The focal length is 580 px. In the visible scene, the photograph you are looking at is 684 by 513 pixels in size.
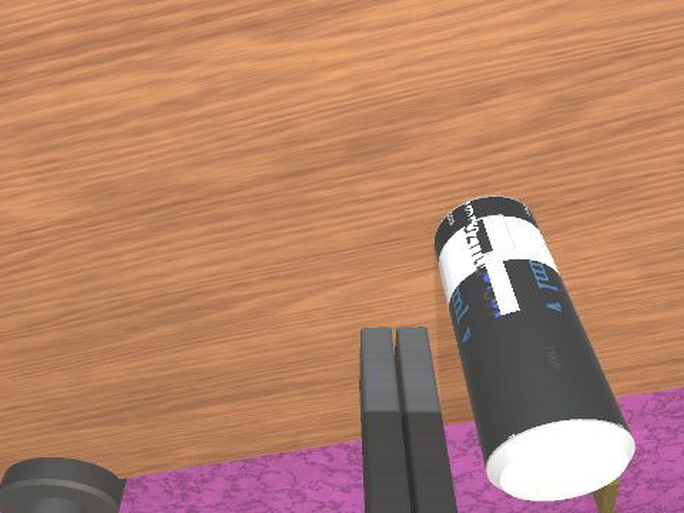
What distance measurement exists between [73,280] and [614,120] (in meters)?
0.286

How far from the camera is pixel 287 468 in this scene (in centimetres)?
213.9

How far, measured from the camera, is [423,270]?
0.320 meters

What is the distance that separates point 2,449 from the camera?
0.429m

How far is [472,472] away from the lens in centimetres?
221.9

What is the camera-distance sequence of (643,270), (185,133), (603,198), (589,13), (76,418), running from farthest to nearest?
(76,418)
(643,270)
(603,198)
(185,133)
(589,13)

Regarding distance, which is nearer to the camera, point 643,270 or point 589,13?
point 589,13

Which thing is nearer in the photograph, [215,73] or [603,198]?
[215,73]

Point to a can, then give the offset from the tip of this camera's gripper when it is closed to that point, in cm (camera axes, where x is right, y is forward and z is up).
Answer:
(526,358), offset (5.8, 9.9, -1.8)

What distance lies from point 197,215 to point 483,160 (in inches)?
5.63

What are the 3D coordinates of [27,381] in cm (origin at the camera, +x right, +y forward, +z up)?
(-20.1, 37.5, -8.0)

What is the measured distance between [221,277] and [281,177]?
2.96 inches

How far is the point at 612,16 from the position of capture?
228 mm

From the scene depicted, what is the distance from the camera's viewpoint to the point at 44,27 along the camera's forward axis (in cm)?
22.6

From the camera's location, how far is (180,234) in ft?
0.975

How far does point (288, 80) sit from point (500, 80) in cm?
9.1

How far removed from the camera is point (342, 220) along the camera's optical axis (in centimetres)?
29.4

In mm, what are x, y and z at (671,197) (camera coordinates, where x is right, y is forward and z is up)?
(169, 291, 30)
